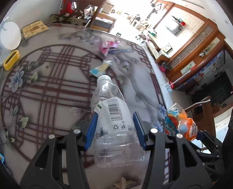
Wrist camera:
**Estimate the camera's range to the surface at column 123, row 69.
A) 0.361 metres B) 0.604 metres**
A) 0.361 metres

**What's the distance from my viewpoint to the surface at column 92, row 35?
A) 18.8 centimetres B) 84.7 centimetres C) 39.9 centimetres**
C) 39.9 centimetres

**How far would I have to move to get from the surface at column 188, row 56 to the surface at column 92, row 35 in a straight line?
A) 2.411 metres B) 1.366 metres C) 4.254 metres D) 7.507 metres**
A) 2.411 metres

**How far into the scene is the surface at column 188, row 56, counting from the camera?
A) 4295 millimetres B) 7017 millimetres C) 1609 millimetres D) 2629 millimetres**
C) 1609 millimetres

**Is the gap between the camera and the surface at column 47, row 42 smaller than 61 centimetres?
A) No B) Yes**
B) Yes

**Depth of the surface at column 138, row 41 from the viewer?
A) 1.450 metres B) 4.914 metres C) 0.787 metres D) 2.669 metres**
D) 2.669 metres

